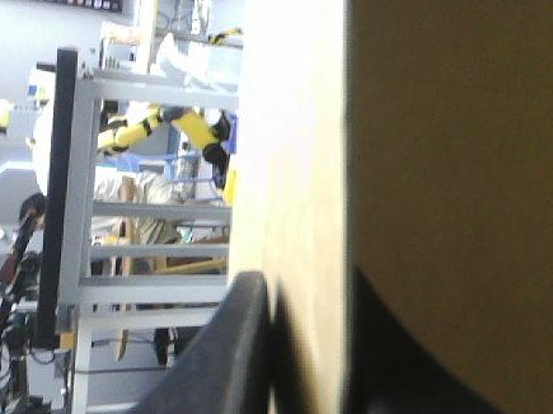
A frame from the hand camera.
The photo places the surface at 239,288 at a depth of eleven centimetres.
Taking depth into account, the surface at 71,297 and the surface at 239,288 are one hundred sixty-five centimetres apart.
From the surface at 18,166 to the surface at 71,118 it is four hundred twenty-four centimetres.
